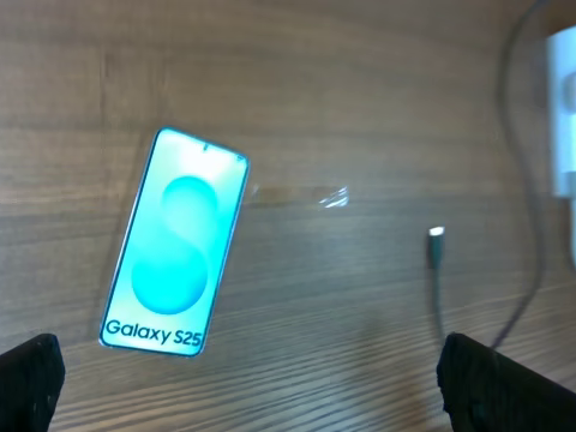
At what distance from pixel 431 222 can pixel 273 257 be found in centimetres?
17.9

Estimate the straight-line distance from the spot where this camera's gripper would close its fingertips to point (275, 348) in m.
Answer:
0.221

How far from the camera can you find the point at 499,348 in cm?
45.3

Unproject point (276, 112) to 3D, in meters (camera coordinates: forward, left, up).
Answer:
(0.304, 0.009, 0.081)

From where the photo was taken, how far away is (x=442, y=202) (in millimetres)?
402

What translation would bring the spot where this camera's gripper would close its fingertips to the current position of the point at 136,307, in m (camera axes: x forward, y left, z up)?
(0.148, 0.089, -0.025)

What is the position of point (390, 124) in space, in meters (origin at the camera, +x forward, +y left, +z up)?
(0.366, -0.093, 0.084)

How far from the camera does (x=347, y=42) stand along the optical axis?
34.1 centimetres

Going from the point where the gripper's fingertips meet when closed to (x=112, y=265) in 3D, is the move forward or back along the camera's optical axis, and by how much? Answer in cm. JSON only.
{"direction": "forward", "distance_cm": 14.7}

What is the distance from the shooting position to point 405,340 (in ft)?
1.235

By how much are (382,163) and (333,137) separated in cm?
5.8

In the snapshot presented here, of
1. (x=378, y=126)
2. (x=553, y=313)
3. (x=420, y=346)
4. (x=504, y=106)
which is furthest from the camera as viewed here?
(x=553, y=313)

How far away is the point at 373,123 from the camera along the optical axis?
356mm

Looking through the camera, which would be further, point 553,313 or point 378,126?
point 553,313

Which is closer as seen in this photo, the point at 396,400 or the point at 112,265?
the point at 112,265

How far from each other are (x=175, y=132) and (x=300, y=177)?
0.107 m

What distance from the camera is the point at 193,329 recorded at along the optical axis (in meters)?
0.264

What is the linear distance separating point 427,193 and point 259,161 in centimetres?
18.5

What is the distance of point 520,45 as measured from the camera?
0.472m

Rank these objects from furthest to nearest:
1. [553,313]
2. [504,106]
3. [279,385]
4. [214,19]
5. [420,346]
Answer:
[553,313] > [504,106] > [420,346] > [279,385] > [214,19]

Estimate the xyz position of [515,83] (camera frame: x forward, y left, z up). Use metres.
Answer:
(0.467, -0.260, 0.152)

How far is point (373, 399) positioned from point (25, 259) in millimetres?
305

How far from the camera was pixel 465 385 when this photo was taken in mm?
89

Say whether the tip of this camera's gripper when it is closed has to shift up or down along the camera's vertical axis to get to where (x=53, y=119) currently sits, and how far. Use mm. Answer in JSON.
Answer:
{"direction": "up", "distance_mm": 93}

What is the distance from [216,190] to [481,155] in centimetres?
30.9

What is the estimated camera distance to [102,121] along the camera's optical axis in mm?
239

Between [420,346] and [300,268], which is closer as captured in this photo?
[300,268]
